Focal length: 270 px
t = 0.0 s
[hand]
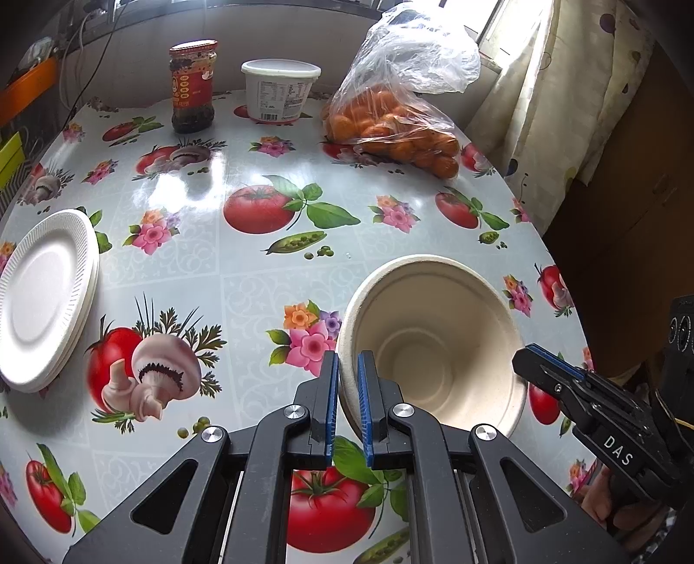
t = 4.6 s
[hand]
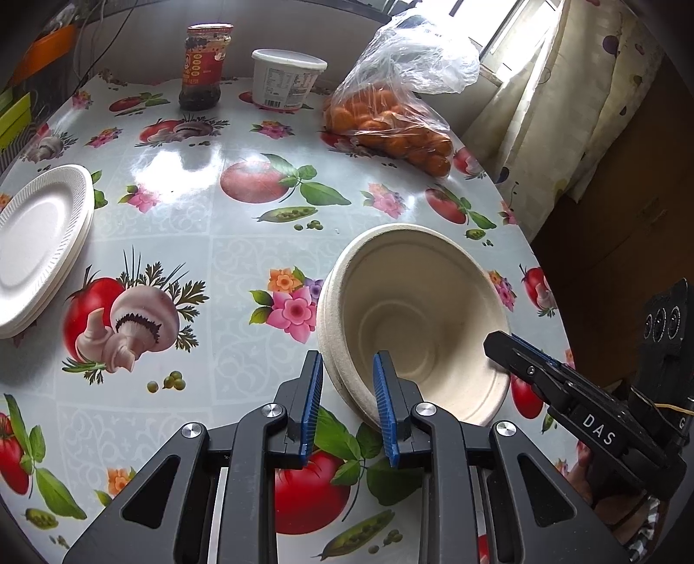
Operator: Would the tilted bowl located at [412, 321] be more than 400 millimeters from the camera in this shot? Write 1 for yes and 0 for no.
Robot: 0
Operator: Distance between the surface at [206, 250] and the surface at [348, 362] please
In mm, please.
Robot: approx. 141 millimeters
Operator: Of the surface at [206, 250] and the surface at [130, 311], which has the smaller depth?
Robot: the surface at [130, 311]
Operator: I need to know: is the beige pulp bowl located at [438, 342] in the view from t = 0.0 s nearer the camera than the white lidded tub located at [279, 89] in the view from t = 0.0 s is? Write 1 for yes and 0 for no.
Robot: 1
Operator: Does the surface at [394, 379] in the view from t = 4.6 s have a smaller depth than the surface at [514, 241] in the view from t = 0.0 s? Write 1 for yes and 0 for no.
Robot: 1
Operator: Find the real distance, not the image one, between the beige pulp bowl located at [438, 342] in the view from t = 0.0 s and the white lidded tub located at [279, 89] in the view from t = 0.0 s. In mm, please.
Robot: approx. 365 millimeters
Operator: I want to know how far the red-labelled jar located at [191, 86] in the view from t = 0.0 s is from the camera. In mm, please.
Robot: approx. 224 millimeters
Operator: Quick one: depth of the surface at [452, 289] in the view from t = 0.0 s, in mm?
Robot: approx. 176 millimeters
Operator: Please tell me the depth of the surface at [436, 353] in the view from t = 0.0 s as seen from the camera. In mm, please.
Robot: approx. 185 millimeters
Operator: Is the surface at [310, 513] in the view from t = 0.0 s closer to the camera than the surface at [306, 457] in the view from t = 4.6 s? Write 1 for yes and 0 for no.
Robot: 0
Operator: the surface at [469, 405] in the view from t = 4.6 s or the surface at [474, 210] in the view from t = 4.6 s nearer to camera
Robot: the surface at [469, 405] in the view from t = 4.6 s
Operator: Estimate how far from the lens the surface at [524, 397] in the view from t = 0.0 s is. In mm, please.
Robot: approx. 134 millimeters
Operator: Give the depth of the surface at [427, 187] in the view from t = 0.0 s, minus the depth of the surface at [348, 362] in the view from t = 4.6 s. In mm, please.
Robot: 219 millimeters
